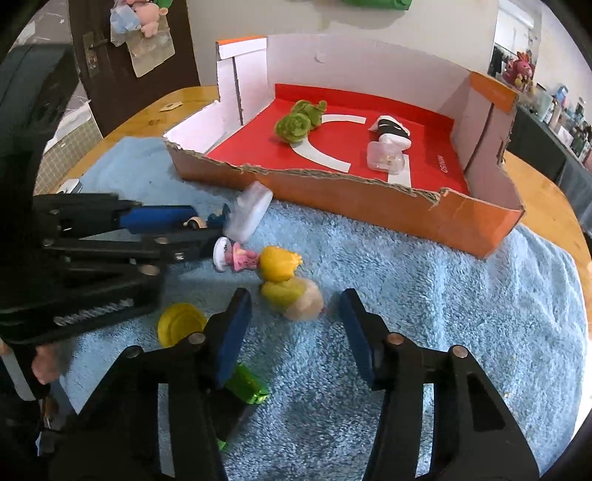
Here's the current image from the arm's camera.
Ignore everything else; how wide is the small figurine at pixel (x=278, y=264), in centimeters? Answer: Approx. 2 cm
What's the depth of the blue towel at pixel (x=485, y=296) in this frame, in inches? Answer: Approx. 4 in
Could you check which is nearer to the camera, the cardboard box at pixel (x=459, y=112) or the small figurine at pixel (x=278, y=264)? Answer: The small figurine
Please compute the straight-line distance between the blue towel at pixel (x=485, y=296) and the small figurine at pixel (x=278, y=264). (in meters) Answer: Approx. 0.14 m
